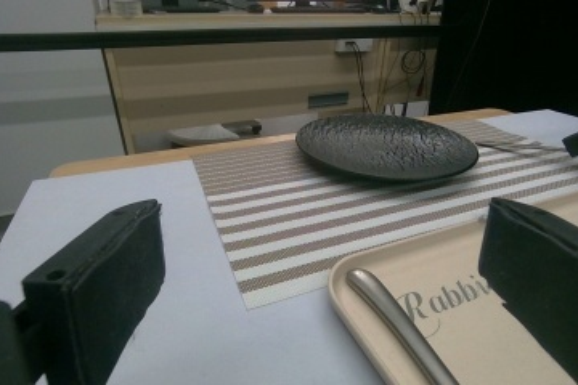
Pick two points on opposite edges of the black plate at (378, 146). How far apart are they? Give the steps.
Actual size ≈ 20.0 cm
Edges: (296, 138), (478, 156)
Size in the image = √((478 - 296)² + (156 - 138)²) = 183 px
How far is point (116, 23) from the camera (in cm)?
112.9
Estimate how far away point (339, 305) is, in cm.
20.1
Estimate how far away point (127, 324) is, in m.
0.07
